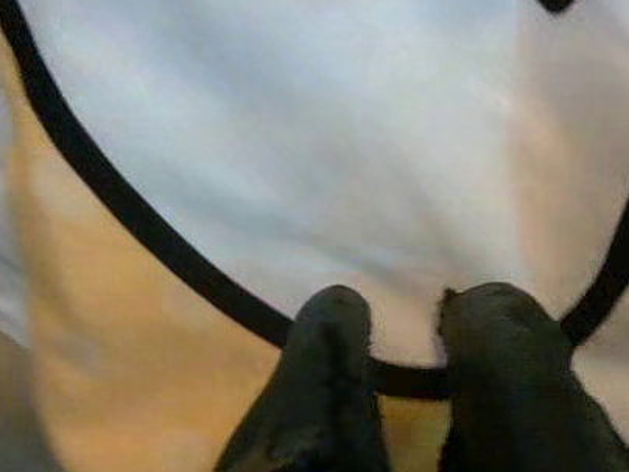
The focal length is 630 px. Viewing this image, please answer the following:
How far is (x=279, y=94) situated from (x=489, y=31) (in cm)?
3.7

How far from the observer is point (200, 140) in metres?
0.117

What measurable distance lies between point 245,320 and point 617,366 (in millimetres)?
67

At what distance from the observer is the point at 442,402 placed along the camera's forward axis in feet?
0.348

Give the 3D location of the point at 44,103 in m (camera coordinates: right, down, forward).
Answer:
(-0.051, -0.025, 0.123)

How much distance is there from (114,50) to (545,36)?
3.00 inches

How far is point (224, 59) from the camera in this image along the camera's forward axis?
112mm

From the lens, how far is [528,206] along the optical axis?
0.101 metres

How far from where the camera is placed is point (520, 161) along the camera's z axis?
0.332 ft

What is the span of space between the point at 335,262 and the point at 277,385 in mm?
47

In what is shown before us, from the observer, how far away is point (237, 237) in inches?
4.71

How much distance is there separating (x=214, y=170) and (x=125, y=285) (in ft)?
0.090

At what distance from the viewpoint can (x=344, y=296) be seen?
3.92 inches

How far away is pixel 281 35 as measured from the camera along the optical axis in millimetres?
108

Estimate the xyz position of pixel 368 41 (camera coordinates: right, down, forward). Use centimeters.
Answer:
(0.9, -3.2, 10.5)

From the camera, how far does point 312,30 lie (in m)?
0.106

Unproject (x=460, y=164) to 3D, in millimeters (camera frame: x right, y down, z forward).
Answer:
(25, -12, 104)
